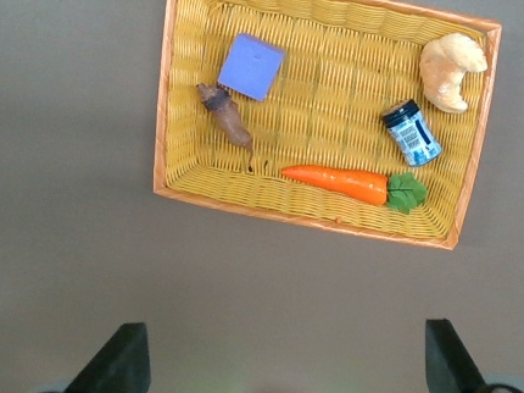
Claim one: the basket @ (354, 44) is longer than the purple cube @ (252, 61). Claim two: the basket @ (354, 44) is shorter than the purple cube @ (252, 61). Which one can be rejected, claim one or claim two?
claim two
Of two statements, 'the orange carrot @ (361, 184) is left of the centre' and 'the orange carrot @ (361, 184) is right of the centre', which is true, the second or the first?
the second
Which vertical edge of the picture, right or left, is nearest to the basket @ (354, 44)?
right
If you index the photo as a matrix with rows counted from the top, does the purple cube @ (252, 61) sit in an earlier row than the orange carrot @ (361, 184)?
yes
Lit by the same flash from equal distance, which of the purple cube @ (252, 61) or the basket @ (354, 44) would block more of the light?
the basket
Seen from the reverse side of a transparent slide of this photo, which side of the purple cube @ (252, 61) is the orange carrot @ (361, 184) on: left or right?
left
